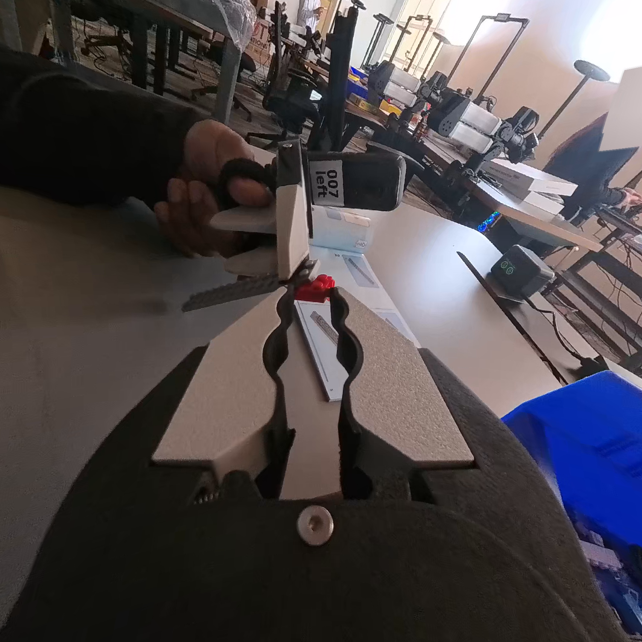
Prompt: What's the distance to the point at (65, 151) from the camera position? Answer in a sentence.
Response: The point at (65, 151) has a depth from the camera of 22.2 cm.

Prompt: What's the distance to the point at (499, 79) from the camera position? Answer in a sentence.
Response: The point at (499, 79) has a depth from the camera of 379.0 cm.

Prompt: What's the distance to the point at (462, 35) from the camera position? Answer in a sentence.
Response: The point at (462, 35) has a depth from the camera of 457.3 cm.

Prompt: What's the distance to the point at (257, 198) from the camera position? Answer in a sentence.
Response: The point at (257, 198) has a depth from the camera of 18.4 cm.

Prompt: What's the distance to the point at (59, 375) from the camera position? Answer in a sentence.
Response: The point at (59, 375) has a depth from the camera of 15.8 cm.

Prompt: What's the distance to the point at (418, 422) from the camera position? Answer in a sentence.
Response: The point at (418, 422) has a depth from the camera of 7.4 cm.

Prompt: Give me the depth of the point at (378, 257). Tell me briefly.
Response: The depth of the point at (378, 257) is 41.0 cm.

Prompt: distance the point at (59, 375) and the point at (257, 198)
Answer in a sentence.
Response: A straight line from the point at (59, 375) to the point at (257, 198) would be 14.6 cm long.

